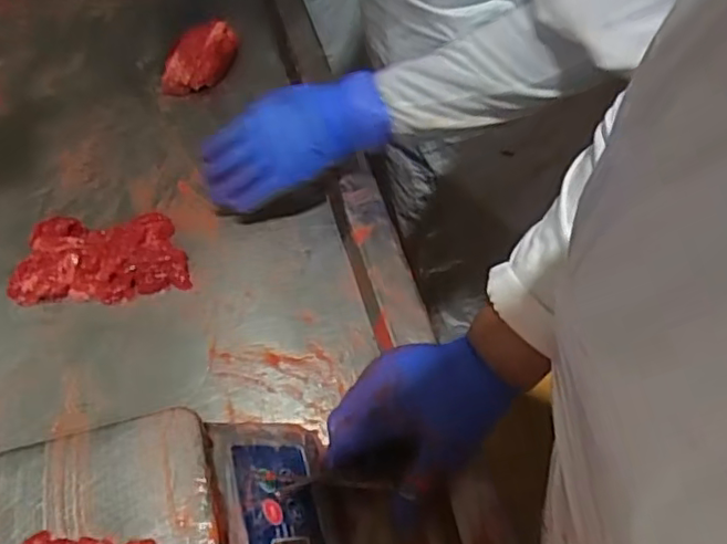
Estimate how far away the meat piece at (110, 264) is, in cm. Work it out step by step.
Opposite edges: (9, 277), (189, 268)
Physical size ≈ 17.2 cm
Size in pixels = √((189 − 9)² + (277 − 268)²) = 180 px
Focal length ≈ 660 px
Distance = focal length × physical size / size in pixels = 660 × 17.2 / 180 = 63.1 cm
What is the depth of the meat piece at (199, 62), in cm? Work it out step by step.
Opposite edges: (224, 20), (173, 95)
Physical size ≈ 10.2 cm
Size in pixels = √((224 − 173)² + (95 − 20)²) = 91 px
Distance = focal length × physical size / size in pixels = 660 × 10.2 / 91 = 74.0 cm
